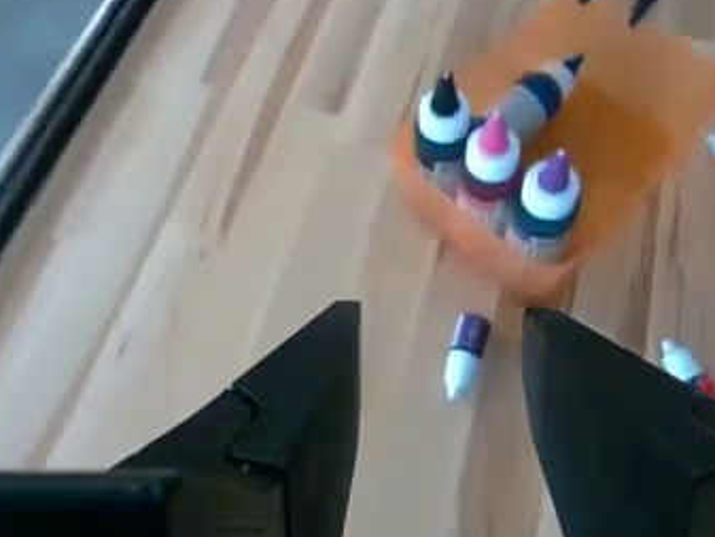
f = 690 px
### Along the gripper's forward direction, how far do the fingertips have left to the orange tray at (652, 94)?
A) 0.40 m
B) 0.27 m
A) 0.40 m

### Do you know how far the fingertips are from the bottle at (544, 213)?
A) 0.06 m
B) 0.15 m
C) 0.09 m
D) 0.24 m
D) 0.24 m

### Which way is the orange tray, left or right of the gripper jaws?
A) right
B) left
A) right

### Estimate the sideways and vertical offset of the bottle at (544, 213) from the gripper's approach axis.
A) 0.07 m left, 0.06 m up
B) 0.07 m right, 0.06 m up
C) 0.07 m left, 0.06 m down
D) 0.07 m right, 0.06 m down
D) 0.07 m right, 0.06 m down

